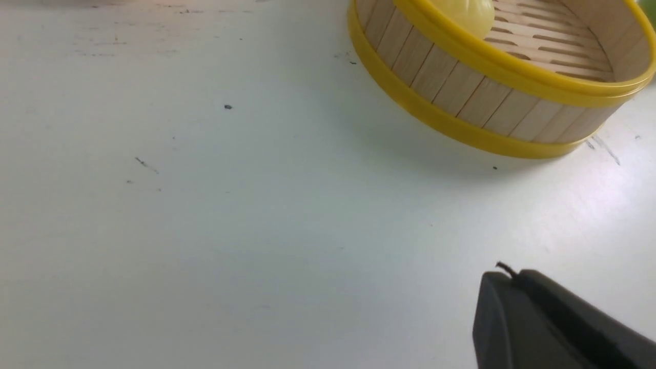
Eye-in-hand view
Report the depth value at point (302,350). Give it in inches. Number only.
8.1
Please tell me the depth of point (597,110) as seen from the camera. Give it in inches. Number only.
11.9
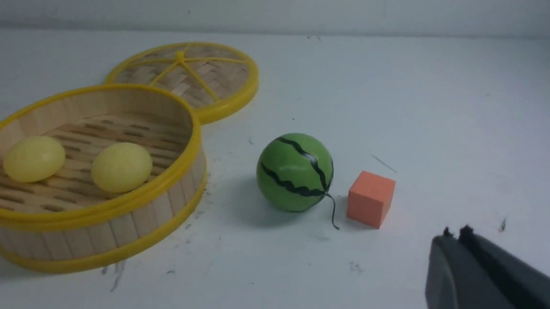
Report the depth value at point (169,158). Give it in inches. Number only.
18.7
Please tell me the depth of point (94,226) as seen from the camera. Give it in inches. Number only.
14.6
